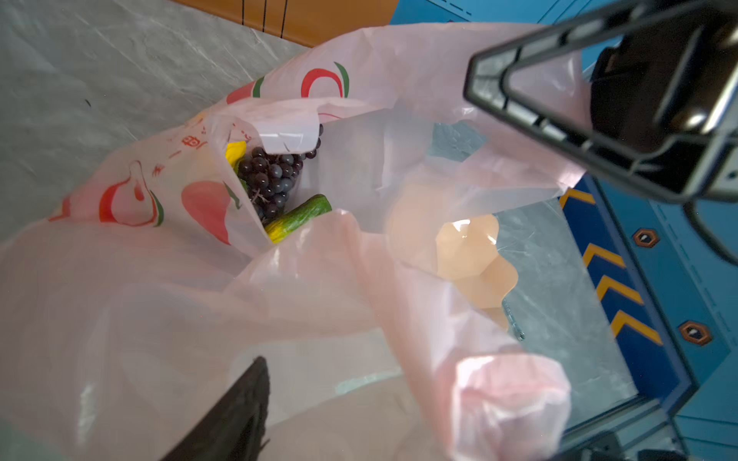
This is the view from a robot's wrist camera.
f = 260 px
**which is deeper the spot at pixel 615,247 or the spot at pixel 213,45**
spot at pixel 615,247

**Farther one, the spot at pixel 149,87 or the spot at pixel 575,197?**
spot at pixel 575,197

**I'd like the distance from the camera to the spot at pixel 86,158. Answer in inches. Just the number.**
11.9

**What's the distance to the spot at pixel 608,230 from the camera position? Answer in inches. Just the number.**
27.1

